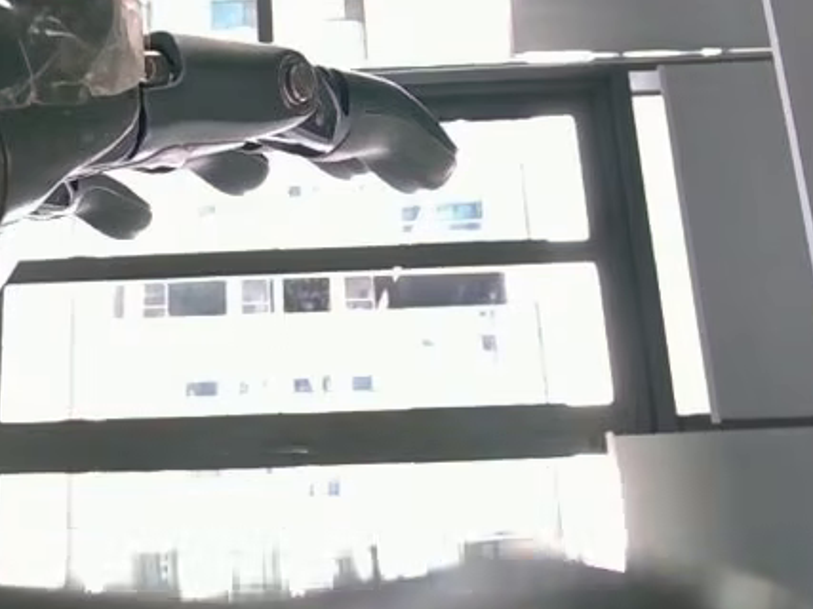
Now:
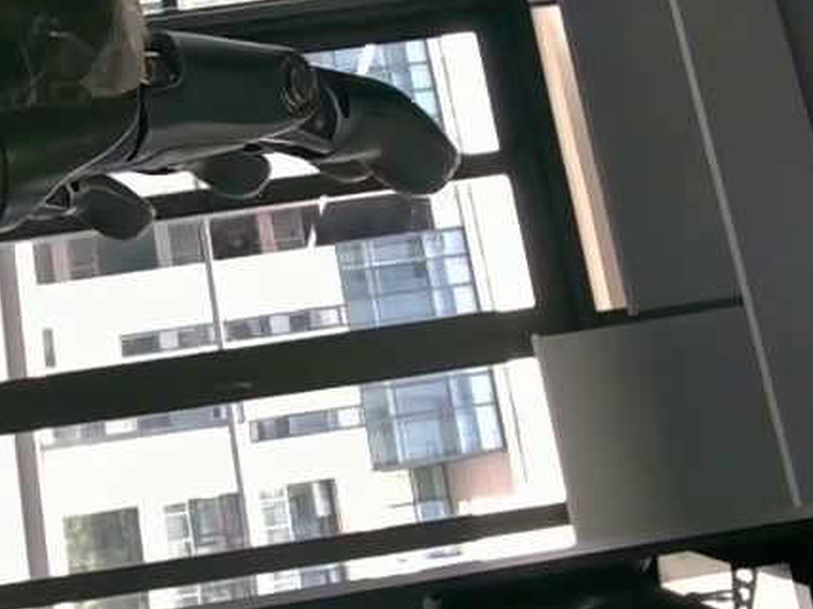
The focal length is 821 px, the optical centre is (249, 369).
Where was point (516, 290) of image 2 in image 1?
[595, 386]
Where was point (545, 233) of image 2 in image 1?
[629, 326]
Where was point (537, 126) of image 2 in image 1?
[630, 217]
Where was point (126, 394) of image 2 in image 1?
[182, 447]
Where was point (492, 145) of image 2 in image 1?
[581, 234]
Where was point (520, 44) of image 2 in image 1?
[618, 133]
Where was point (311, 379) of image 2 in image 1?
[368, 452]
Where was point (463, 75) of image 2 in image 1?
[555, 161]
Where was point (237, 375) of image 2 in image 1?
[294, 440]
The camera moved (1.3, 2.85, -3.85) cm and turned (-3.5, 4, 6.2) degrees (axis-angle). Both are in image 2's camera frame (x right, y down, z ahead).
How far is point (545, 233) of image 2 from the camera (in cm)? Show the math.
Match in image 1: (629, 326)
Lens distortion: small
Without the rotation = (629, 326) rotated by (3.5, -4, -6.2) degrees = (554, 241)
Disparity in x = 554 − 545 = 9 px, too small to triangulate
Depth by eye ≈ 204.6 cm
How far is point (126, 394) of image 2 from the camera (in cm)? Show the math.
Match in image 1: (182, 447)
Lens distortion: small
Without the rotation = (182, 447) rotated by (3.5, -4, -6.2) degrees = (131, 407)
Disparity in y = 407 − 394 = 13 px
Pixels from centre = 407 − 369 = 38 px
Depth = (focal length × move down − pixels from centre × move ahead) / disparity = (821 × 2.85 − 38 × (-3.85)) / 13 = (2339.85 − (-146.3)) / 13 = 2486.15 / 13 = 191.2 cm
